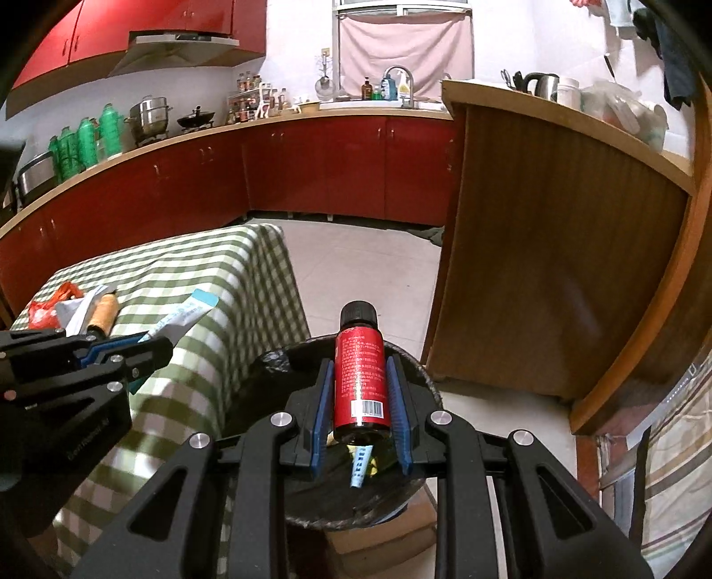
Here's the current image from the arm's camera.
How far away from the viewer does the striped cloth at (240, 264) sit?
Maybe 28.5 centimetres.

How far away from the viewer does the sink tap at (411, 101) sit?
Maybe 155.0 centimetres.

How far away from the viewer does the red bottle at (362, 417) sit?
Maybe 9.5 centimetres.

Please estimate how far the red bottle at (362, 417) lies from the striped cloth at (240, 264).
About 24.8 centimetres apart.

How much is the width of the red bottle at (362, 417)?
Just about 2.1 centimetres.

